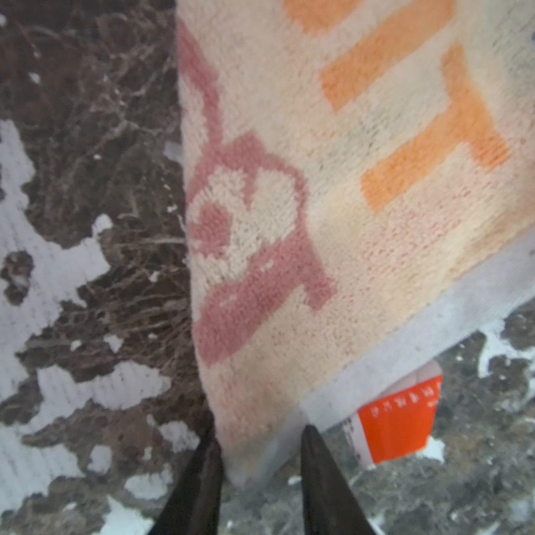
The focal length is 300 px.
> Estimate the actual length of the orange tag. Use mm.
32 mm
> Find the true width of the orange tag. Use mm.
21 mm
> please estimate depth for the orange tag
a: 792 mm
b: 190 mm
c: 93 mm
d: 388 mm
c
